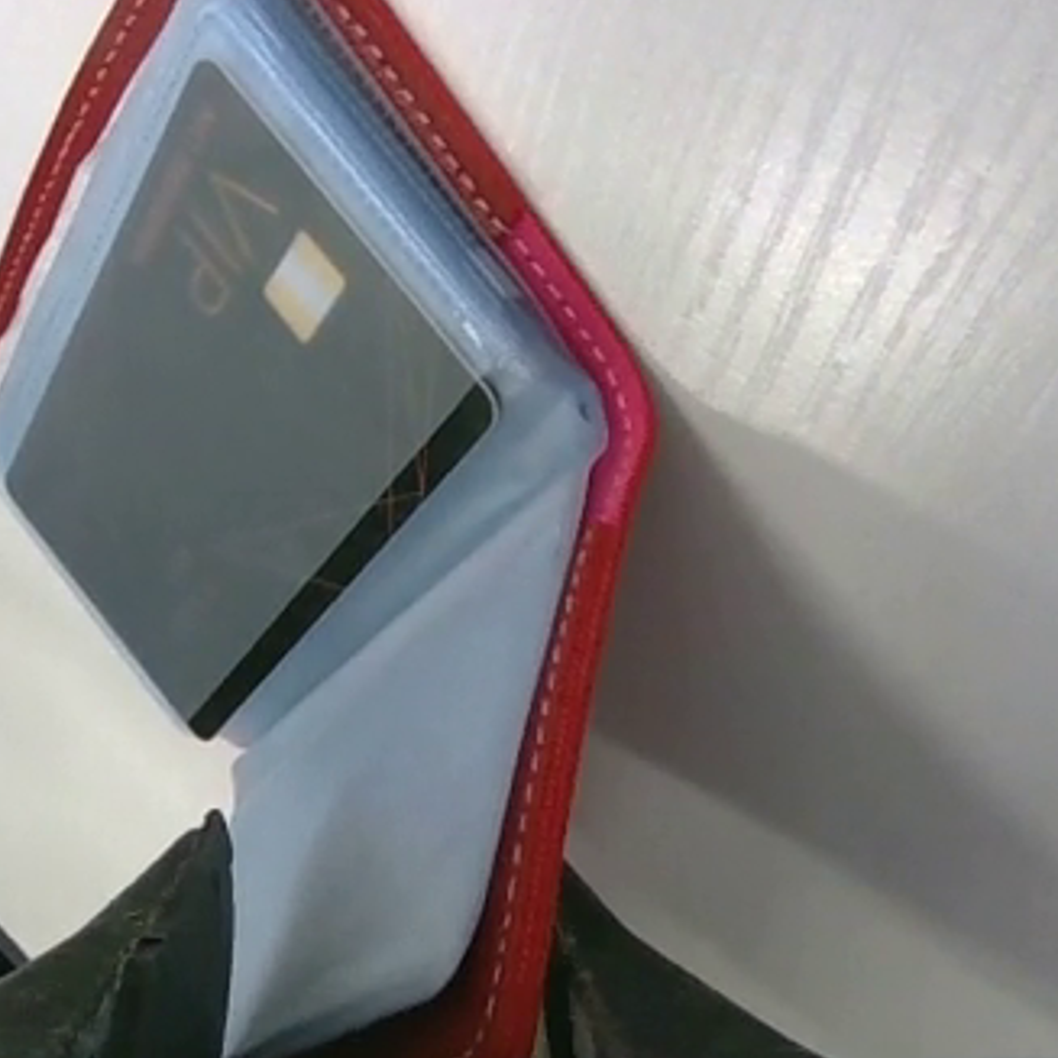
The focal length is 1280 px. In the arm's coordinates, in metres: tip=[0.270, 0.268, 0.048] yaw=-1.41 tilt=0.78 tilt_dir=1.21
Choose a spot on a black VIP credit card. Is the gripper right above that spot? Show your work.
Black VIP credit card: pixel (253, 406)
Spot straight below the gripper: (364, 854)
Offset right in the picture ≈ -0.035 m
Offset up in the picture ≈ 0.042 m
Picture right, in the arm's axes = (cos(yaw), sin(yaw)) = (cos(-1.41), sin(-1.41)) = (0.160, -0.987)
Picture up, in the arm's axes = (-sin(yaw), cos(yaw)) = (0.987, 0.160)
Move = offset right × picture right + offset up × picture up = -0.035 × (0.160, -0.987) + 0.042 × (0.987, 0.160) = (0.036, 0.041) m
Target = tip + move = (0.270, 0.268) + (0.036, 0.041) = (0.306, 0.309) m
Distance to move = √(0.036² + 0.041²) = 0.055 m
Lined up (within 0.02 m)? 0.055 ≥ 0.02, so no
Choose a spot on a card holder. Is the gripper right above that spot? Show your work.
Card holder: pixel (425, 632)
Spot straight below the gripper: (364, 854)
Offset right in the picture ≈ -0.006 m, ignoring height (the point only appears right of the landing spot because of the viewpoint)
Offset up in the picture ≈ 0.019 m
Picture right, in the arm's axes = (cos(yaw), sin(yaw)) = (cos(-1.41), sin(-1.41)) = (0.160, -0.987)
Picture up, in the arm's axes = (-sin(yaw), cos(yaw)) = (0.987, 0.160)
Move = offset right × picture right + offset up × picture up = -0.006 × (0.160, -0.987) + 0.019 × (0.987, 0.160) = (0.018, 0.009) m
Target = tip + move = (0.270, 0.268) + (0.018, 0.009) = (0.288, 0.277) m
Distance to move = √(0.018² + 0.009²) = 0.02012 m
Lined up (within 0.02 m)? 0.02012 ≥ 0.02, so no
